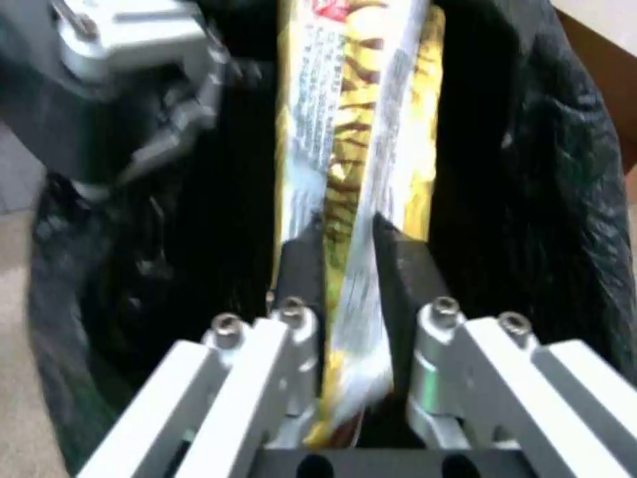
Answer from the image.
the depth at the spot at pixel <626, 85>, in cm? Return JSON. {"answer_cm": 77.8}
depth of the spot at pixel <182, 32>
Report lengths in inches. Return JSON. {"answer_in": 6.0}
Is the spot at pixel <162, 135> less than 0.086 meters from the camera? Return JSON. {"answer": false}
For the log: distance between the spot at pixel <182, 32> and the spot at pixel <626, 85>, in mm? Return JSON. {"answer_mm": 1045}
